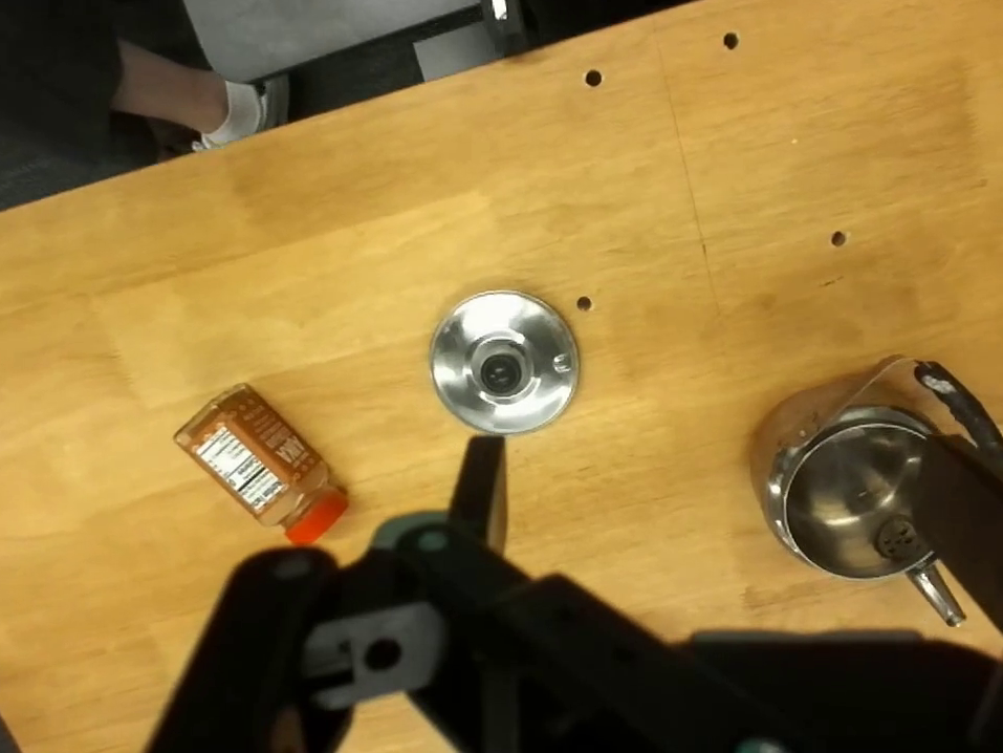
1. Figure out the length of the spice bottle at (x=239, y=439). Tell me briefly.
0.109 meters.
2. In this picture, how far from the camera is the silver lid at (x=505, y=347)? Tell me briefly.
0.477 meters or so.
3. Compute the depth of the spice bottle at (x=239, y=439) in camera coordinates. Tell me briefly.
The spice bottle at (x=239, y=439) sits about 0.480 meters away.
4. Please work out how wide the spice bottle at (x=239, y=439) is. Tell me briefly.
Approximately 0.054 meters.
